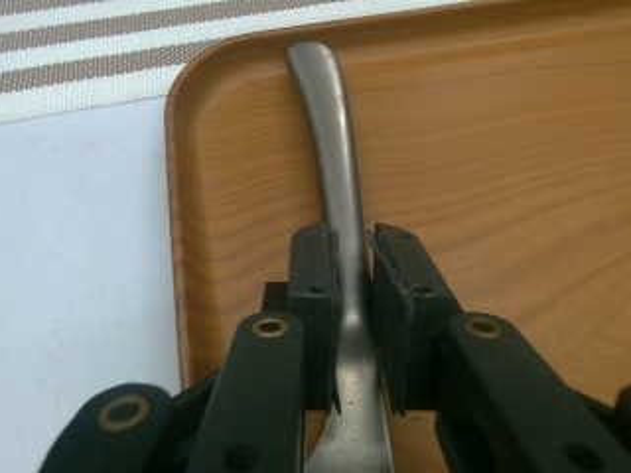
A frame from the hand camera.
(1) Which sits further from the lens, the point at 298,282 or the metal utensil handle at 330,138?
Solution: the metal utensil handle at 330,138
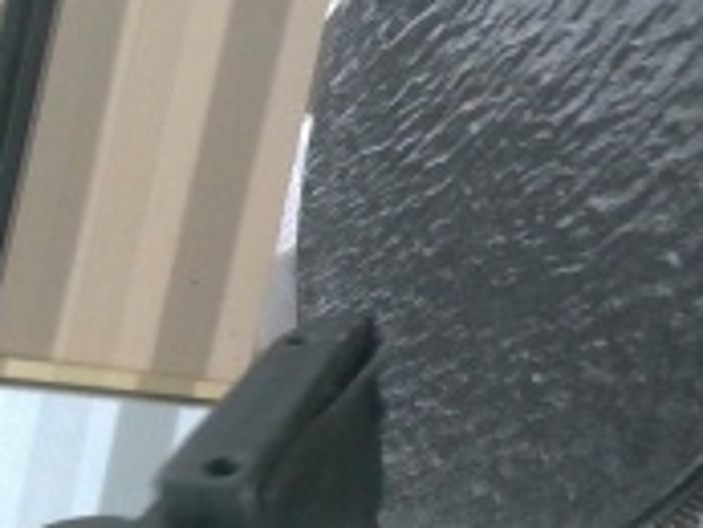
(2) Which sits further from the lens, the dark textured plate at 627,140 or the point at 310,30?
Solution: the point at 310,30
